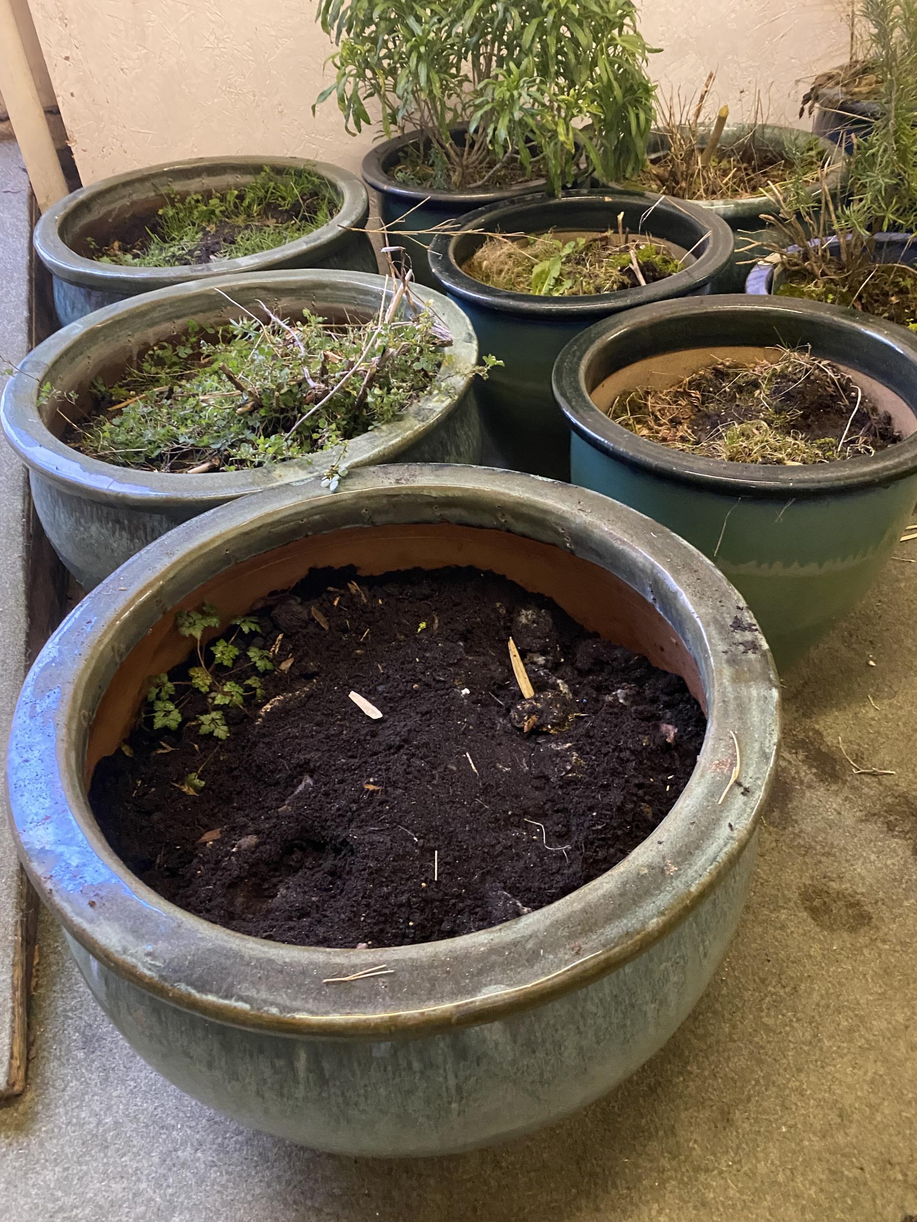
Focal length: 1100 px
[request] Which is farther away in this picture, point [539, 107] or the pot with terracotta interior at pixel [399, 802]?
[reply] point [539, 107]
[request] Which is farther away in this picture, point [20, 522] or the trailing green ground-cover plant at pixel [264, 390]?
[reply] point [20, 522]
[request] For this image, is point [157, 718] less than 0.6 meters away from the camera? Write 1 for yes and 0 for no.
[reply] 0
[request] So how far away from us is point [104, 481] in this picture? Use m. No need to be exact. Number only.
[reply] 0.93
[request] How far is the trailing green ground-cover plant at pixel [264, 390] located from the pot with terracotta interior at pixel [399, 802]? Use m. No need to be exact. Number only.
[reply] 0.45
